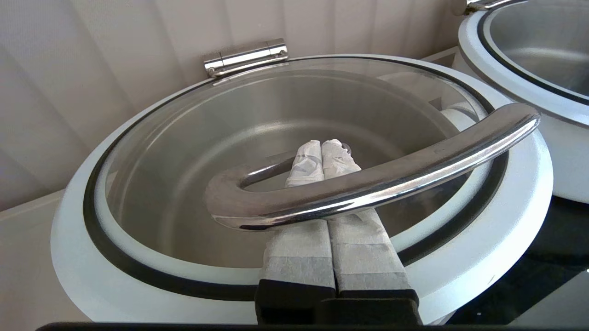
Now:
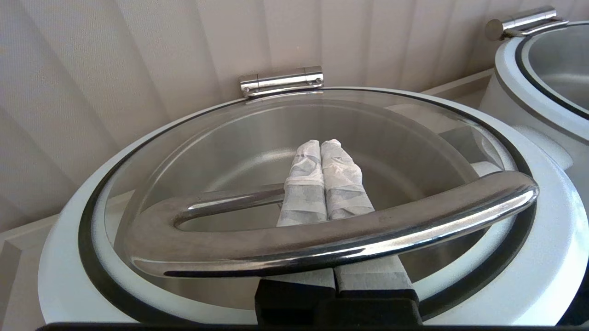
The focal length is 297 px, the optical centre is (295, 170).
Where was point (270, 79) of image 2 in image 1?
[234, 56]
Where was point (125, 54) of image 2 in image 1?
[73, 34]
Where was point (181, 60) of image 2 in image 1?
[137, 40]
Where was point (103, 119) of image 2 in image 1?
[56, 107]
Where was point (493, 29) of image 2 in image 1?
[457, 3]
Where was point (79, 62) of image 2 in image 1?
[20, 43]
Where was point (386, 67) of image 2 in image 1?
[354, 44]
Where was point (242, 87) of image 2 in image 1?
[206, 67]
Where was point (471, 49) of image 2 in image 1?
[438, 24]
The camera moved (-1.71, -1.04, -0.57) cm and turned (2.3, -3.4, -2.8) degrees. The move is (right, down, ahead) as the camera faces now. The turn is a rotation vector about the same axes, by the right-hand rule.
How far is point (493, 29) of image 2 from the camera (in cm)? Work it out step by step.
Same point in image 1: (457, 3)
Lens distortion: small
With the camera's turn undone = (457, 3) rotated by (-2.3, 3.4, 2.8) degrees = (485, 21)
Shift in x = 485 - 493 = -8 px, too small to triangulate
Estimated depth: about 52.1 cm
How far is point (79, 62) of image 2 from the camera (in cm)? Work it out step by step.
Same point in image 1: (20, 43)
Lens distortion: too large to triangulate
Estimated depth: about 34.1 cm
